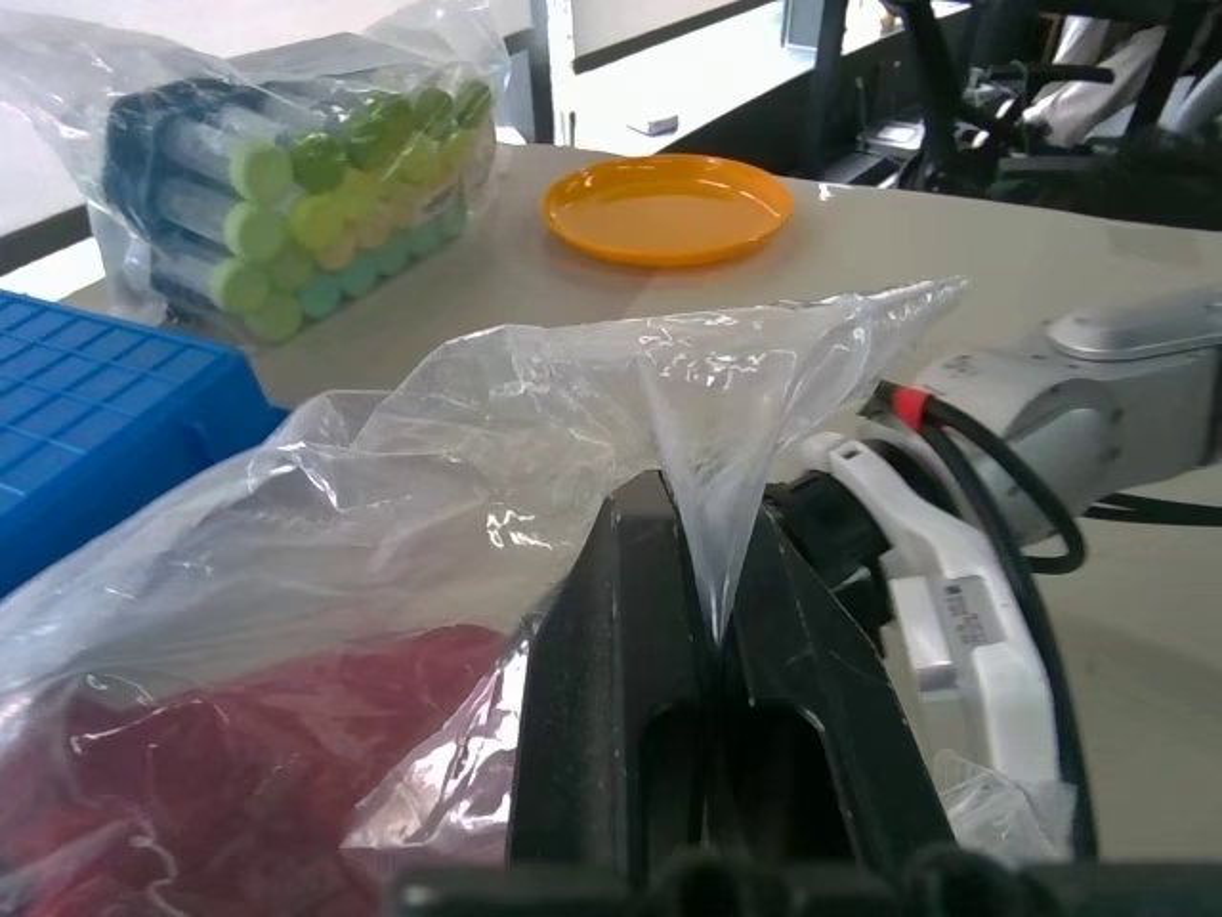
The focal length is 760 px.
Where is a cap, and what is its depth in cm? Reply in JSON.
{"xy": [252, 228], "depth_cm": 44.0}
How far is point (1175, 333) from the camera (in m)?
0.235
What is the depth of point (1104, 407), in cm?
23.2
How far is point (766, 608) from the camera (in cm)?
6.7
